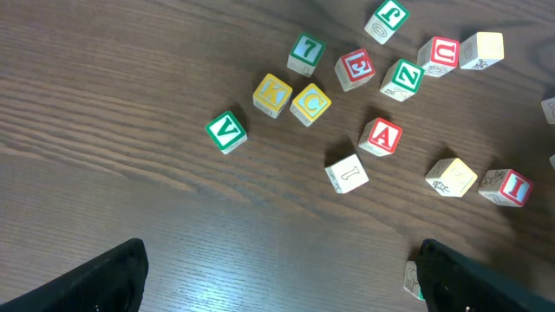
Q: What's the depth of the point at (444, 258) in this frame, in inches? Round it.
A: 3 inches
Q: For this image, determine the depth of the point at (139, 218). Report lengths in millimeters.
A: 289 millimeters
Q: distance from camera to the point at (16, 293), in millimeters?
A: 273 millimeters
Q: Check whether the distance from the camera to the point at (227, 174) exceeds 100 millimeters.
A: yes
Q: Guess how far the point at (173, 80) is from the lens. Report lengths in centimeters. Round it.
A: 31 centimeters
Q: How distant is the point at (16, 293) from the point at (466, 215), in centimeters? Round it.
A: 47 centimeters
